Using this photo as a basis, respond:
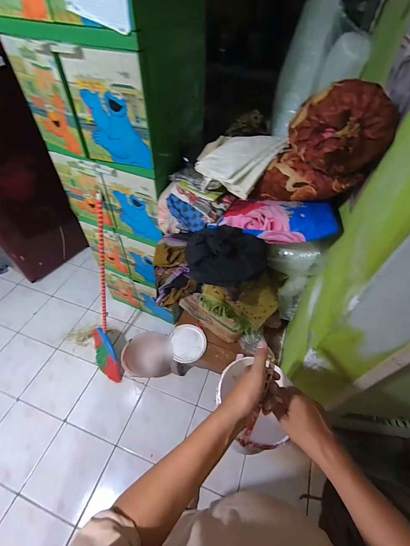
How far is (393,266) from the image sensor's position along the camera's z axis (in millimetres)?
430

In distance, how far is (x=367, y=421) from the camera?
1.245m

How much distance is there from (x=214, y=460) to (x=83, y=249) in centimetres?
211.9

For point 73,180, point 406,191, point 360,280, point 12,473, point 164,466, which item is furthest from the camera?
point 12,473

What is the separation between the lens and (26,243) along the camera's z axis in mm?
1762

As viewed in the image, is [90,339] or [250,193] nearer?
[250,193]

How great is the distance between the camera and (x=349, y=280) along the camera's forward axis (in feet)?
1.916

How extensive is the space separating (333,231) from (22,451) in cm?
173.4

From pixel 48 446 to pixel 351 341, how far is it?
4.967 ft

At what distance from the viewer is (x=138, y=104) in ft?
2.465

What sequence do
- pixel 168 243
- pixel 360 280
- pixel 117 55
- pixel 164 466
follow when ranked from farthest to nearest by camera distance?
pixel 168 243
pixel 117 55
pixel 360 280
pixel 164 466

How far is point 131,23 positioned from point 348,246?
77.5 centimetres

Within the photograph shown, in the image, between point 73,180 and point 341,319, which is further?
point 73,180

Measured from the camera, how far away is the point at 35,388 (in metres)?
1.467

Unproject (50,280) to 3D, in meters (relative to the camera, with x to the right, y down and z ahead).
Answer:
(-1.181, 0.059, 1.953)

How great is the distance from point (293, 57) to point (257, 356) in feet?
5.956

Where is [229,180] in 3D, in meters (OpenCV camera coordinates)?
(0.073, -0.280, 0.772)

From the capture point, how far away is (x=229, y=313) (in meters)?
0.928

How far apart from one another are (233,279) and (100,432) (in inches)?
44.45

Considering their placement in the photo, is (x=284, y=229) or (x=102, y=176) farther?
(x=102, y=176)

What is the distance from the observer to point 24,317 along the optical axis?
174.7 cm

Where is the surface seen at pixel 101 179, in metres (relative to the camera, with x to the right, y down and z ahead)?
(-0.415, -0.376, 1.029)

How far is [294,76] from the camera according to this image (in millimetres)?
1529
